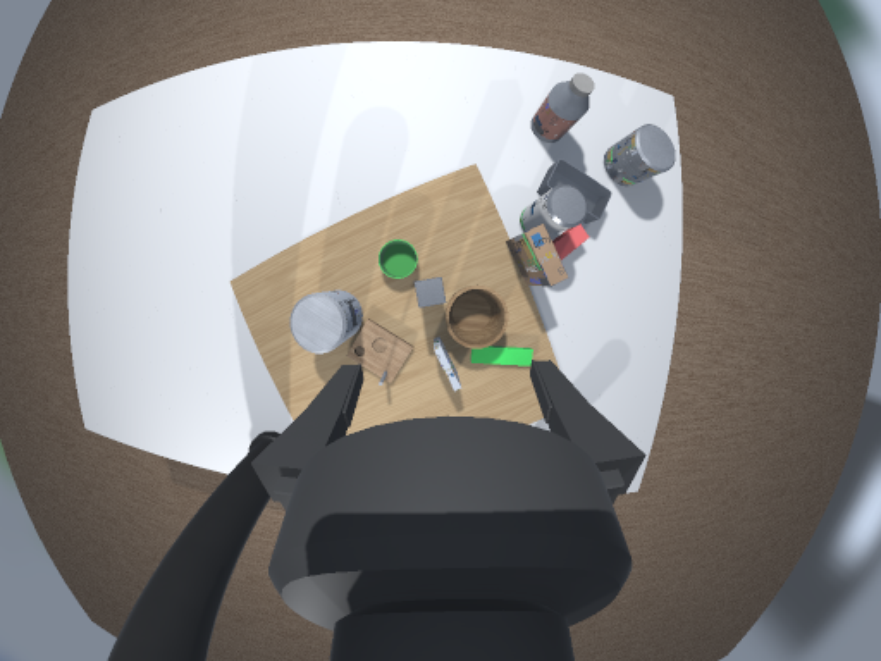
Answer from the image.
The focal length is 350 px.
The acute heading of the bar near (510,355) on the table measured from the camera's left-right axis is 4°.
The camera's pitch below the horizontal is 81°.
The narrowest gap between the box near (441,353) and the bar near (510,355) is 25 mm.
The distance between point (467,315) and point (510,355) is 88 mm.
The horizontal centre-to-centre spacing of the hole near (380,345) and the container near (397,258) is 127 mm.
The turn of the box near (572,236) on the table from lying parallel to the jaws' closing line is 37°.
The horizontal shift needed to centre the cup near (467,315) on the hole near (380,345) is 142 mm.
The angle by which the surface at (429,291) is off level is 0°.
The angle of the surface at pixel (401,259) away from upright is 90°.
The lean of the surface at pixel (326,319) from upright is 90°.
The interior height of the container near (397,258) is 31 mm.
